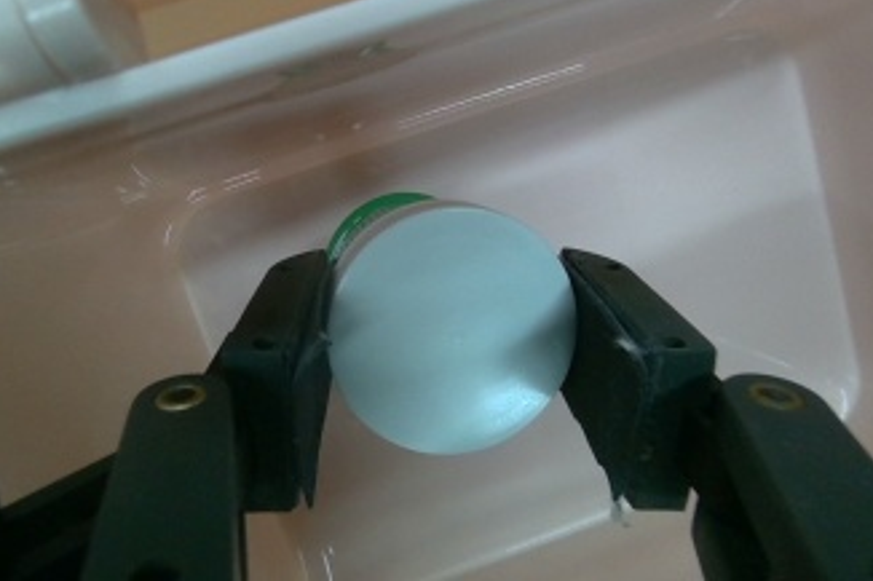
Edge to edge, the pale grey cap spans 4 centimetres.
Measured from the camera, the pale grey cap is 9 centimetres away.
